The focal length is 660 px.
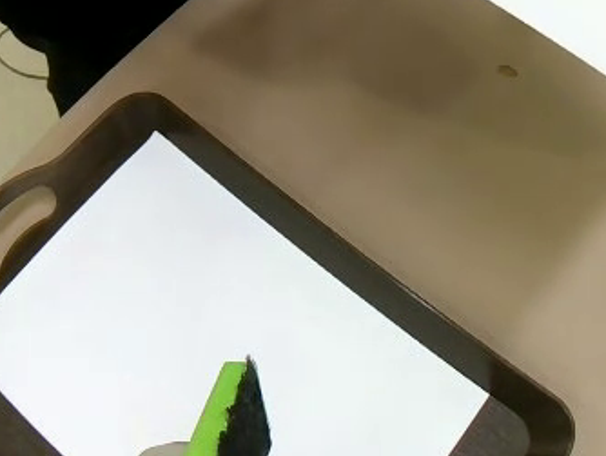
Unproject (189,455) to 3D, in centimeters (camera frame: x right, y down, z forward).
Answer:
(-2.1, 4.0, 11.0)

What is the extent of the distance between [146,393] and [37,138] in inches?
46.12

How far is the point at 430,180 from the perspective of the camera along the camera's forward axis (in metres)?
0.472

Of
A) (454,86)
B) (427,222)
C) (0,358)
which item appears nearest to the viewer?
(0,358)

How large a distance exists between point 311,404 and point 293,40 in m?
0.273

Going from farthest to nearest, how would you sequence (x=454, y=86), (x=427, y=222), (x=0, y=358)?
(x=454, y=86) → (x=427, y=222) → (x=0, y=358)

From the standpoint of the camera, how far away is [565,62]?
0.515m

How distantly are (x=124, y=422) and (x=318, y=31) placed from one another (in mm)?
323

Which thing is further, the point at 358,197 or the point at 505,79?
the point at 505,79

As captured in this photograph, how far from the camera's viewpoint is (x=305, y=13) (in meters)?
0.509

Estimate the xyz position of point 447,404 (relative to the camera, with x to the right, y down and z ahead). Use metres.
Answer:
(0.092, 0.118, 0.419)

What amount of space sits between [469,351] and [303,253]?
129 millimetres

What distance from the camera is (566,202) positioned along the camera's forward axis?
1.559ft

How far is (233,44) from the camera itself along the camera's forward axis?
0.495 meters

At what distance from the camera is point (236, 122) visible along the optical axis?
1.556ft

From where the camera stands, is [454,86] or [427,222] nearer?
[427,222]

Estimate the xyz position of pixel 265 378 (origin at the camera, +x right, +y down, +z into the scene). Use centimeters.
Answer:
(-2.5, 9.7, 41.7)

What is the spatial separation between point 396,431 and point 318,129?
21.9 centimetres

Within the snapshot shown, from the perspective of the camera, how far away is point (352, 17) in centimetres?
51.1

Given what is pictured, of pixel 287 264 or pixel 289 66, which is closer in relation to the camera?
pixel 287 264

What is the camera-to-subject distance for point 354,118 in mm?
483

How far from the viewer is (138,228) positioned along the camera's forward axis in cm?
44.1

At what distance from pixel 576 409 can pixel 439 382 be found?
0.104 m
